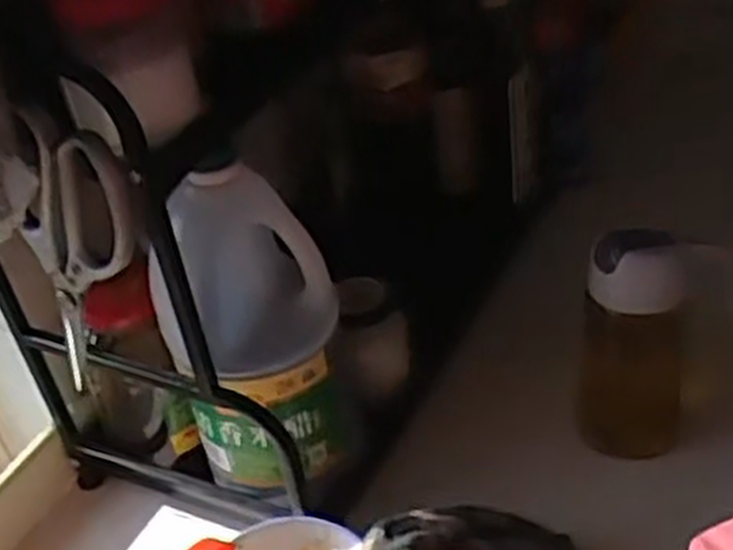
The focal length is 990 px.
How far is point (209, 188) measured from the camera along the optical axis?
62.6cm

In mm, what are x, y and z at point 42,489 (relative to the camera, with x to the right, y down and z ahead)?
(-258, 172, 802)

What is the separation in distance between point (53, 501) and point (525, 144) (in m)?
0.581

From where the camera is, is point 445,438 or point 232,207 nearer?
point 232,207

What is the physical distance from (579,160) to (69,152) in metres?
0.671

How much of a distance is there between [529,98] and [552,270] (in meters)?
0.231

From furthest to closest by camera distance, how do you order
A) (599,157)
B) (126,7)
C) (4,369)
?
(599,157), (4,369), (126,7)

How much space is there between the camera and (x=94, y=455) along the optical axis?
78.8 centimetres

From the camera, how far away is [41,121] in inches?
21.37

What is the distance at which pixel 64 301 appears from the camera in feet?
2.037

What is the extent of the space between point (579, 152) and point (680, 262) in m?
0.408

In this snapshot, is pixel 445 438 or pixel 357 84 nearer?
pixel 445 438

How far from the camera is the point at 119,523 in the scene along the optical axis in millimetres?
826

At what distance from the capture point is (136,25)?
0.537 meters

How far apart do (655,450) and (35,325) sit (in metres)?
0.483

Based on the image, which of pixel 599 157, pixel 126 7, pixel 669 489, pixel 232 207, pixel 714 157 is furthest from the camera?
pixel 714 157

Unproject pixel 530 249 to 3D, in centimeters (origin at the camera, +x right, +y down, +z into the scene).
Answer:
(18.9, -2.9, 113.4)

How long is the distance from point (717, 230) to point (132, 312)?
0.884 metres

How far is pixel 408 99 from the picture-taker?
3.186 feet

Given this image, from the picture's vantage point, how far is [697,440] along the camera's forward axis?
0.795m

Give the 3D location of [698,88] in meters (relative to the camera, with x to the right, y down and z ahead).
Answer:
(0.401, -0.225, 1.182)

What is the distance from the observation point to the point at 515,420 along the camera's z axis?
2.695ft

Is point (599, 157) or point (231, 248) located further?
point (599, 157)
